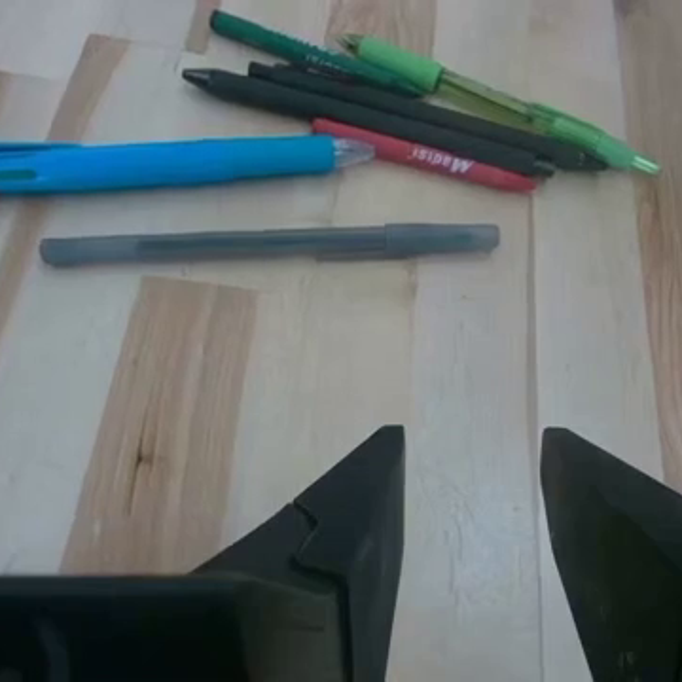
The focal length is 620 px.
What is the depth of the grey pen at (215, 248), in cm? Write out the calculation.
Actual size ≈ 15.1 cm
Edge pixels: (40, 255), (498, 237)
Size in the image = √((498 − 40)² + (255 − 237)²) = 458 px
Distance from the camera = focal length × actual size ÷ size in the image = 620 × 15.1 ÷ 458 = 20.4 cm
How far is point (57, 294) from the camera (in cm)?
19.0
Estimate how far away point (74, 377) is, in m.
0.181
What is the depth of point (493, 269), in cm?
22.5
